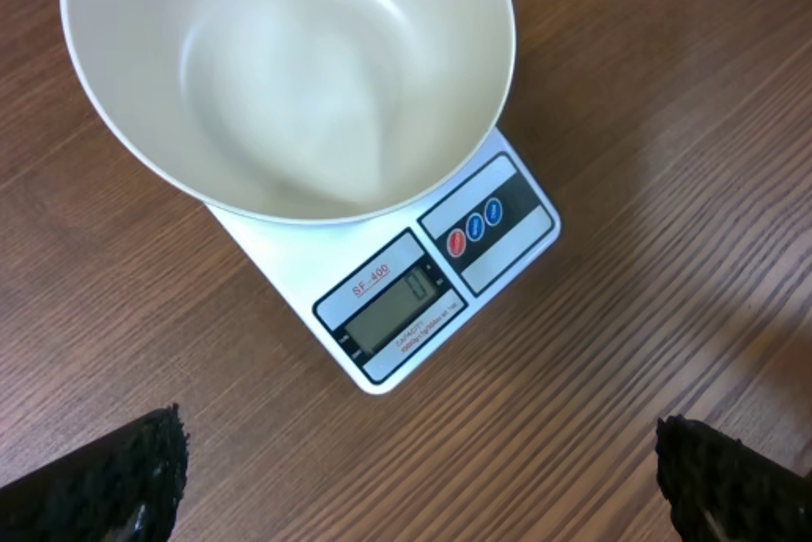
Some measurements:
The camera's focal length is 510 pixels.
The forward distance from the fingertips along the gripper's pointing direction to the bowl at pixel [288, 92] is 7.6 in.
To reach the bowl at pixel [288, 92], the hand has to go left.
